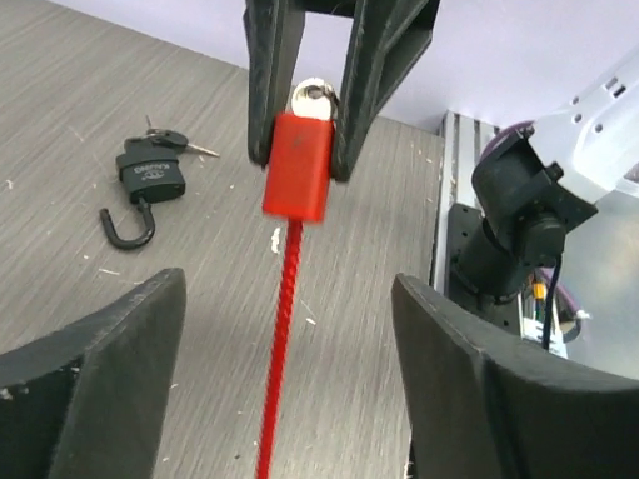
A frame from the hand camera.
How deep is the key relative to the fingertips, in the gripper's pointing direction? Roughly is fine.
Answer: 0.31 meters
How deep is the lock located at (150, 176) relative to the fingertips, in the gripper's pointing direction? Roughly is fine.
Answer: 0.24 meters
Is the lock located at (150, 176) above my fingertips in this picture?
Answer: yes
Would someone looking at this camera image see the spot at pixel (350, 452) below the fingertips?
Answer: yes
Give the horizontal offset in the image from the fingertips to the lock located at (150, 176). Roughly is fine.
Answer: 0.13 meters left
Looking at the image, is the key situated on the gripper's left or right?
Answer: left
